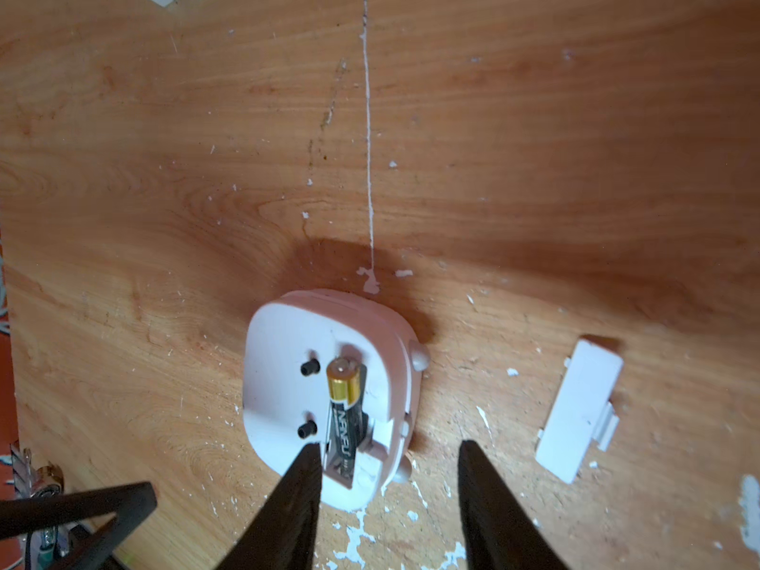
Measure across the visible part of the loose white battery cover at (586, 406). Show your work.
Actual size ≈ 5.9 cm
Endpoints: (559, 477), (609, 351)
Size in pixels = √((609 − 559)² + (477 − 351)²) = 136 px
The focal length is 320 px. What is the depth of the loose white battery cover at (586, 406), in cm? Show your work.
Depth = focal length × actual size / size in pixels = 320 × 5.9 / 136 = 13.9 cm
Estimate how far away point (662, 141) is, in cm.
12.0
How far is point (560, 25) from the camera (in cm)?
13.0
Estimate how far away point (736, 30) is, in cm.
10.8
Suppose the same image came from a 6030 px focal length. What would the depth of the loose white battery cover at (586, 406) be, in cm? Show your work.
Depth = focal length × actual size / size in pixels = 6030 × 5.9 / 136 = 261.6 cm
